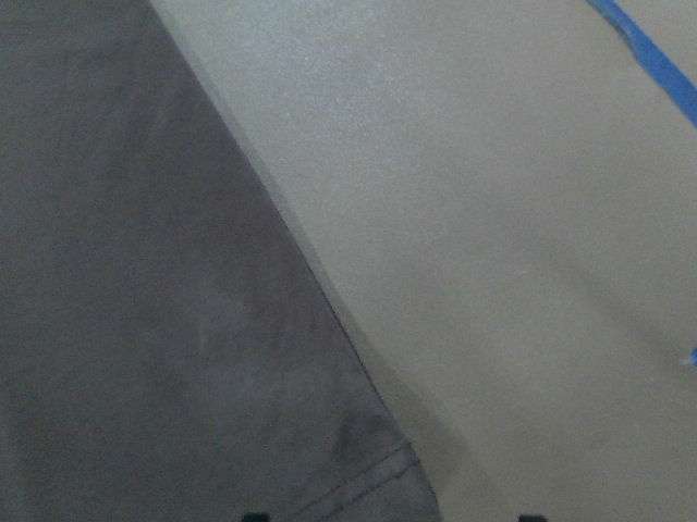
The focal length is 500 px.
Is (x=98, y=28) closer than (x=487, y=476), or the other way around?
(x=487, y=476)

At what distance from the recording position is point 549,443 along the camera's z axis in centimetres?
16.5

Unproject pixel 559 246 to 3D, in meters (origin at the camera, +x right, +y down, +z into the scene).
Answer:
(0.075, -0.005, 0.180)

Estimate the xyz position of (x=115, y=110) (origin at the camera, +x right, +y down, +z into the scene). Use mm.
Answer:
(-103, -66, 222)

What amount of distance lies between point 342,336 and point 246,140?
0.091 meters

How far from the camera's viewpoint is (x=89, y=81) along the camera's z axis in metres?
0.228

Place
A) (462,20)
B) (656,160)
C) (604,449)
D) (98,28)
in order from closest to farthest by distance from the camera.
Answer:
1. (604,449)
2. (656,160)
3. (462,20)
4. (98,28)

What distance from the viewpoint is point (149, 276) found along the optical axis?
7.87 inches

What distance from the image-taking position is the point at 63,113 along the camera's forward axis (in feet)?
0.738

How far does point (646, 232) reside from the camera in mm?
177

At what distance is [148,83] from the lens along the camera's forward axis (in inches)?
8.77

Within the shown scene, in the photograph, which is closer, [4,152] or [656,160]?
[656,160]

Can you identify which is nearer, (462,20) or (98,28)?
(462,20)

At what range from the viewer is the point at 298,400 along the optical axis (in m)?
0.180

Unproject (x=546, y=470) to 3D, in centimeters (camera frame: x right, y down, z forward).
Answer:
(6.4, 6.9, 16.3)

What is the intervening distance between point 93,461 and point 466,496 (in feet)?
0.440

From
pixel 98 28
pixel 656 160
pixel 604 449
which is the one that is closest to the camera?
pixel 604 449

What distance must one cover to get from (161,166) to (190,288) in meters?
0.055

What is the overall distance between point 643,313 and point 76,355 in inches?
8.20

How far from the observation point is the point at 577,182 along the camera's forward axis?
0.185m

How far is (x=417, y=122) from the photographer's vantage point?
200mm

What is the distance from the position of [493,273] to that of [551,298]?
21 mm
